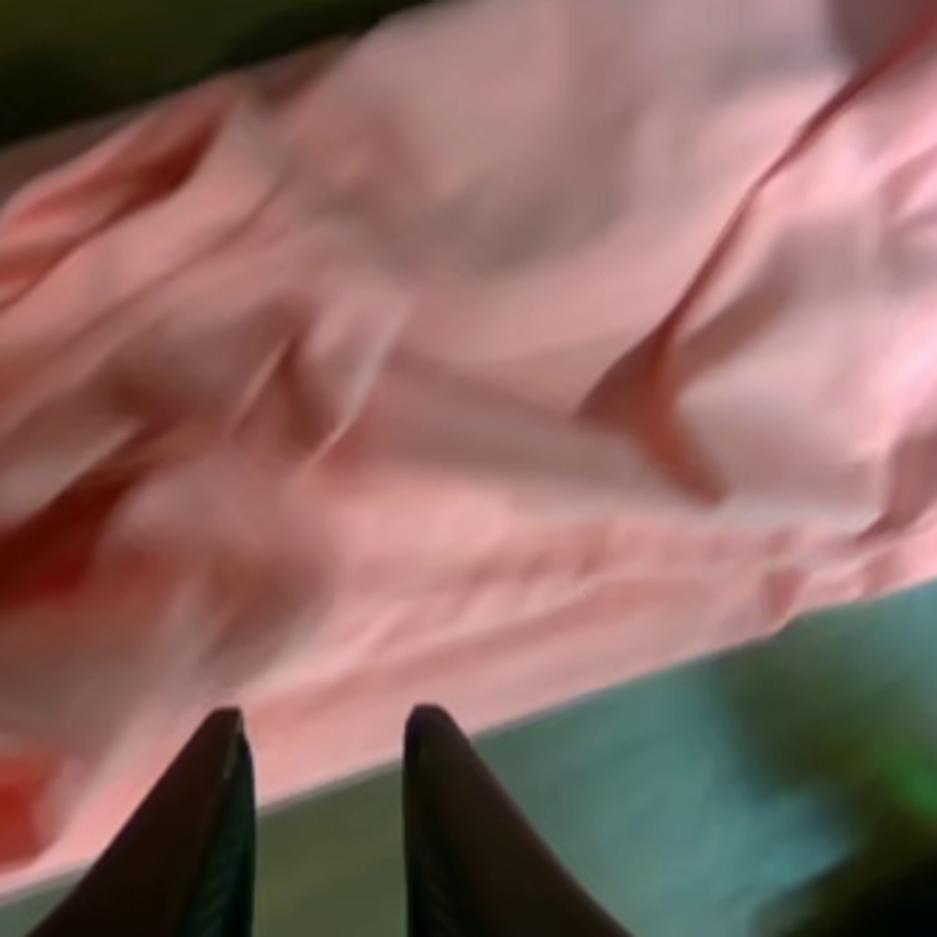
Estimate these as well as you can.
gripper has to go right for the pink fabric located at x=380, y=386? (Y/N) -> Y
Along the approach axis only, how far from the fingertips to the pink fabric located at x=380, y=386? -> about 11.9cm
